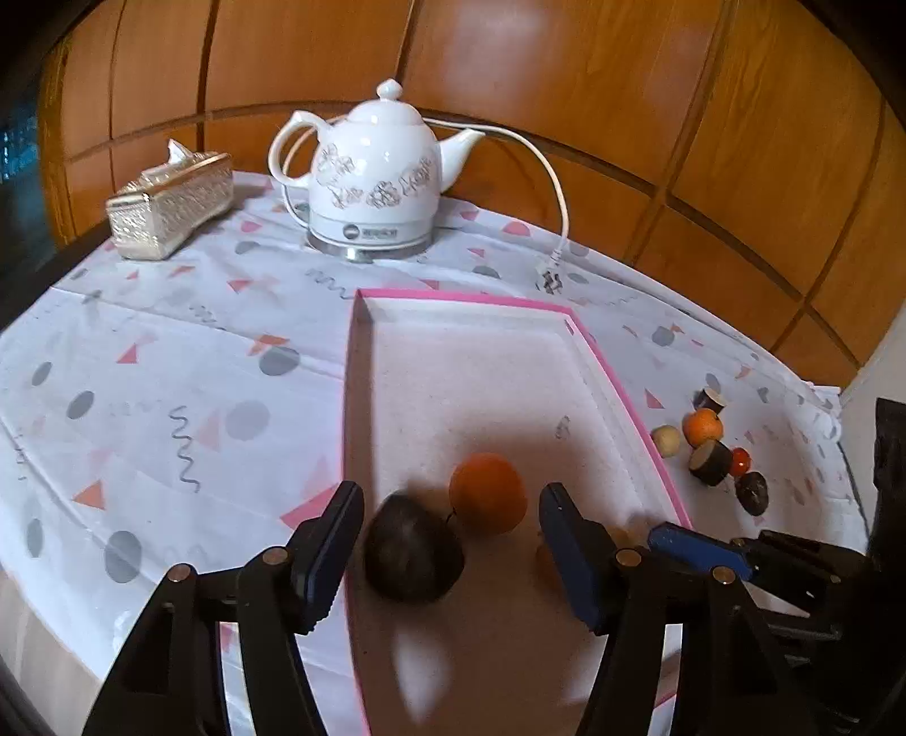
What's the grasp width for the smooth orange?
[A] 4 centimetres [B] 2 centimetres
[A]
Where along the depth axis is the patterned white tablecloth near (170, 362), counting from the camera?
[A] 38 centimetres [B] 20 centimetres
[B]
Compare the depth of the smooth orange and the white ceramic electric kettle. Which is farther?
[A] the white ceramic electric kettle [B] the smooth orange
[A]
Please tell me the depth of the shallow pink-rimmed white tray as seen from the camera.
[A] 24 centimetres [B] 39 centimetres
[A]
